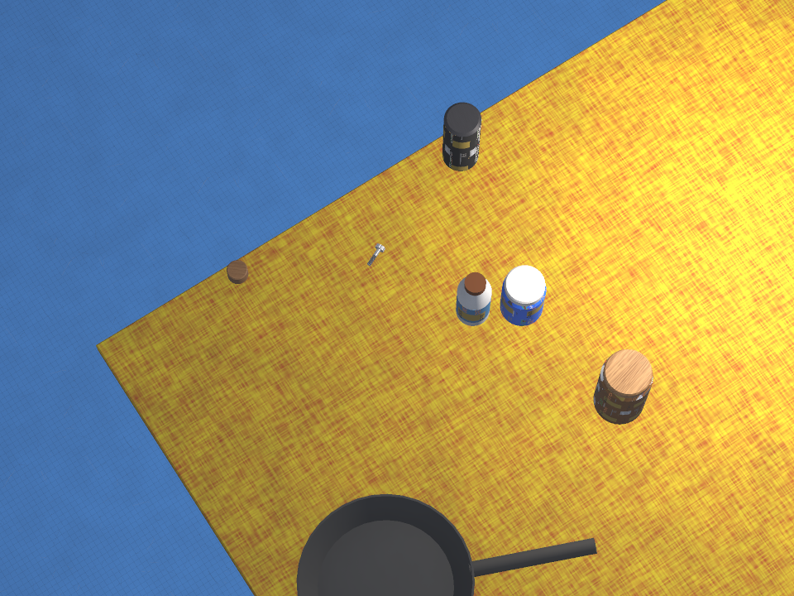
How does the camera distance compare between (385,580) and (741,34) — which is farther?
(741,34)

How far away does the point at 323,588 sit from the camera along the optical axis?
2903 mm

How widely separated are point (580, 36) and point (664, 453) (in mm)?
1373

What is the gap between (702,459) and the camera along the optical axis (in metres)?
2.96

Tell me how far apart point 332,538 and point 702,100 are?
0.85 meters

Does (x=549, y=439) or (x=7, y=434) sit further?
(x=7, y=434)

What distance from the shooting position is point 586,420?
2984 millimetres

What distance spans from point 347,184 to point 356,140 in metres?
0.09

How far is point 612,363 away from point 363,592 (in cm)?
46.0

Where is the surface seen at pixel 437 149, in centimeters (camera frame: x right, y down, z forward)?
(6.0, -21.7, 311.9)

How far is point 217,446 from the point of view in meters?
2.97

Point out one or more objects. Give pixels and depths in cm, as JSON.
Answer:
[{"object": "bottle", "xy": [473, 300], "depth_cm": 294.2}, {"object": "cylinder", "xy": [237, 271], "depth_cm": 303.5}]

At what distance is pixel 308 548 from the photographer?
9.465 ft

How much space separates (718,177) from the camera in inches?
122.19

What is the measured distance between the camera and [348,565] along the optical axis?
2.91 m

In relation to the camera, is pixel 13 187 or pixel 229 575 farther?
pixel 13 187

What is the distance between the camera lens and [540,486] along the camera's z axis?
9.689 ft

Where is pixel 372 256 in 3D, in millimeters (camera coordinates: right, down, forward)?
(-35, -60, 3056)
